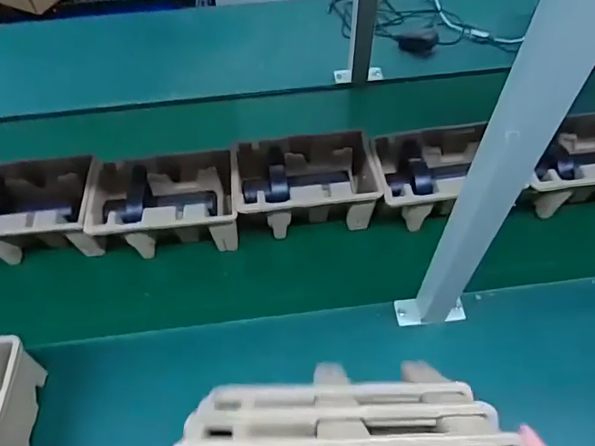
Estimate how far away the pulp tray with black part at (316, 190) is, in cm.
77.3
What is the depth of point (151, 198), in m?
0.710
